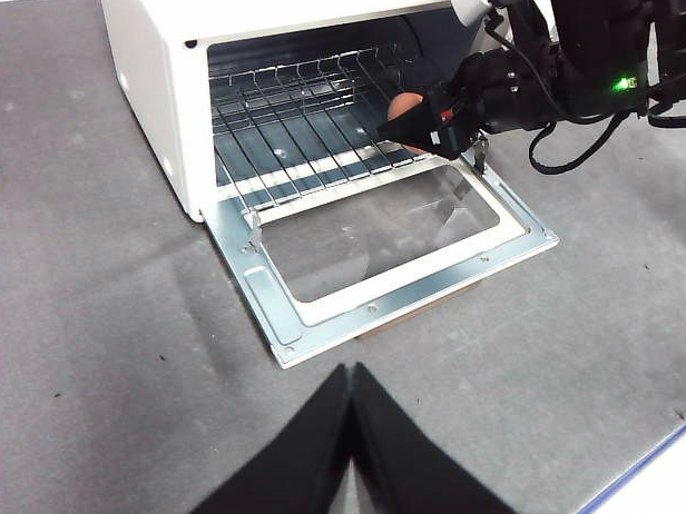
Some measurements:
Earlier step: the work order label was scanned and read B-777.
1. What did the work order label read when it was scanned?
The work order label read B-777.
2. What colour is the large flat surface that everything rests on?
Dark grey
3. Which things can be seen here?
Toaster oven, wire rack, egg-like object, robot grippers, cables
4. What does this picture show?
A black robot gripper is holding a brownish, egg-like object at the wire rack of a small white oven with its door open.
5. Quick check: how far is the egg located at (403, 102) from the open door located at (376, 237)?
12.9 cm
